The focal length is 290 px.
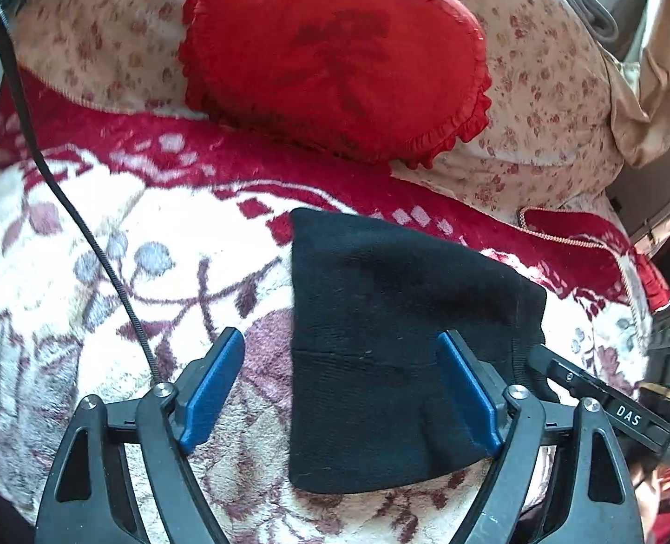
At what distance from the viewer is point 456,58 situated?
25.3 centimetres

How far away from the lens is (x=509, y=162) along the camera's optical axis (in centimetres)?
45.3

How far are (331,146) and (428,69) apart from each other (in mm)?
154

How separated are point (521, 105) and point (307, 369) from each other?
624 millimetres

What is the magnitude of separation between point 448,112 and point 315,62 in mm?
182

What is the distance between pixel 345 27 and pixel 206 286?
0.280 meters

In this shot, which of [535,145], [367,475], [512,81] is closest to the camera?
[367,475]

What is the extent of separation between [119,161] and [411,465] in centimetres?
30.7

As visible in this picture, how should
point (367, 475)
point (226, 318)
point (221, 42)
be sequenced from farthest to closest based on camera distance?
point (221, 42) → point (226, 318) → point (367, 475)

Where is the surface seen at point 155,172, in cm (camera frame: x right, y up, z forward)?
(-14.9, 8.1, 19.3)

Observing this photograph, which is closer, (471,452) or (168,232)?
(471,452)

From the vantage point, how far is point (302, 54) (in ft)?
0.762

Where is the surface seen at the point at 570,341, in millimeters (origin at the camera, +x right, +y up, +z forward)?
(335, -103, 297)

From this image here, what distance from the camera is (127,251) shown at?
0.154 meters

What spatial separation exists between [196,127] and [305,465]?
1.020 ft

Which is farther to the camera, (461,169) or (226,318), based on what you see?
(461,169)

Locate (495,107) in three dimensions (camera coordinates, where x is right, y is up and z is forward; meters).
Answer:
(0.296, 0.303, 0.404)

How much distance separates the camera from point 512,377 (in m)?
0.167

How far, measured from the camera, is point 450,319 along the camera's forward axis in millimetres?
169

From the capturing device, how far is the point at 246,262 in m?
0.187

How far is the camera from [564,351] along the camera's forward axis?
280mm

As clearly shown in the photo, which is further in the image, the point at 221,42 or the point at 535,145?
the point at 535,145

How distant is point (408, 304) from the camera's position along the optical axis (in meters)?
0.161
